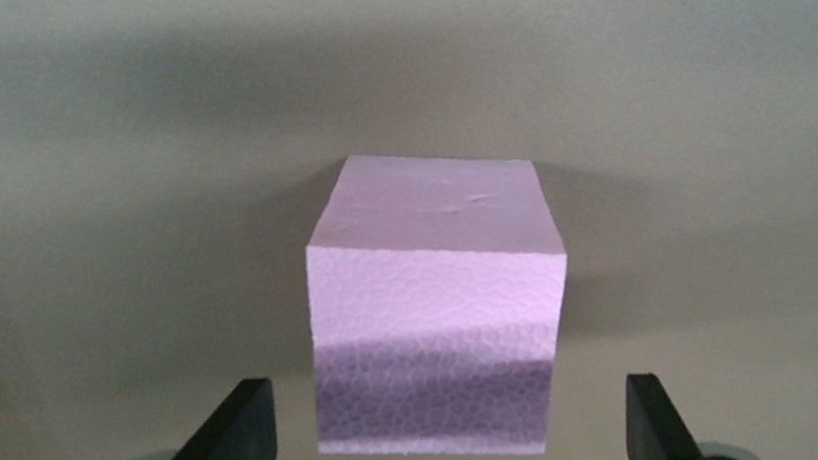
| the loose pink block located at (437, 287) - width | 57 mm |
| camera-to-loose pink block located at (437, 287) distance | 134 mm |
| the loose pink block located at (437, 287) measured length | 81 mm |
